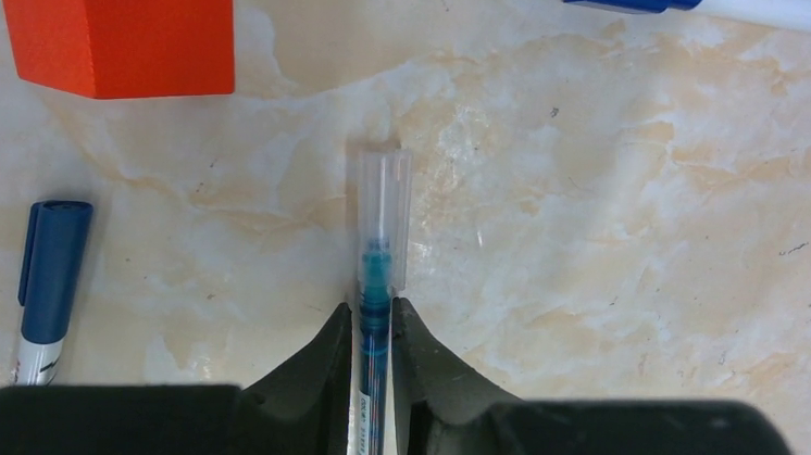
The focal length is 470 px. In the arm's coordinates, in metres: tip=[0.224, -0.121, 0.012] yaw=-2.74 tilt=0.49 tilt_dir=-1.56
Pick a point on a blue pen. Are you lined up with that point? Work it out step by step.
Blue pen: at (384, 175)
Spot straight below the gripper: (374, 309)
Offset right in the picture: about 0.004 m
Offset up in the picture: about 0.043 m
Picture right, in the arm's axes = (cos(yaw), sin(yaw)) = (cos(-2.74), sin(-2.74)) = (-0.920, -0.391)
Picture up, in the arm's axes = (-sin(yaw), cos(yaw)) = (0.391, -0.920)
Move = offset right * picture right + offset up * picture up = 0.004 * (-0.920, -0.391) + 0.043 * (0.391, -0.920) = (0.013, -0.041) m
New position = tip + move = (0.224, -0.121) + (0.013, -0.041) = (0.237, -0.162) m
Length of the move = sqrt(0.013^2 + (-0.041)^2) = 0.043 m
Lined up (within 0.02 m)? 0.043 >= 0.02, so no
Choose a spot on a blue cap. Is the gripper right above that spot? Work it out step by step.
Blue cap: at (60, 218)
Spot straight below the gripper: (374, 309)
Offset right in the picture: about -0.079 m
Offset up in the picture: about 0.038 m
Picture right, in the arm's axes = (cos(yaw), sin(yaw)) = (cos(-2.74), sin(-2.74)) = (-0.920, -0.391)
Picture up, in the arm's axes = (-sin(yaw), cos(yaw)) = (0.391, -0.920)
Move = offset right * picture right + offset up * picture up = -0.079 * (-0.920, -0.391) + 0.038 * (0.391, -0.920) = (0.088, -0.004) m
New position = tip + move = (0.224, -0.121) + (0.088, -0.004) = (0.312, -0.125) m
Length of the move = sqrt(0.088^2 + (-0.004)^2) = 0.088 m
Lined up (within 0.02 m)? 0.088 >= 0.02, so no
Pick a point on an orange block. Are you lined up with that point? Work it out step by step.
Orange block: at (108, 42)
Spot straight below the gripper: (374, 309)
Offset right in the picture: about -0.056 m
Offset up in the picture: about 0.078 m
Picture right, in the arm's axes = (cos(yaw), sin(yaw)) = (cos(-2.74), sin(-2.74)) = (-0.920, -0.391)
Picture up, in the arm's axes = (-sin(yaw), cos(yaw)) = (0.391, -0.920)
Move = offset right * picture right + offset up * picture up = -0.056 * (-0.920, -0.391) + 0.078 * (0.391, -0.920) = (0.082, -0.050) m
New position = tip + move = (0.224, -0.121) + (0.082, -0.050) = (0.306, -0.171) m
Length of the move = sqrt(0.082^2 + (-0.050)^2) = 0.096 m
Lined up (within 0.02 m)? 0.096 >= 0.02, so no
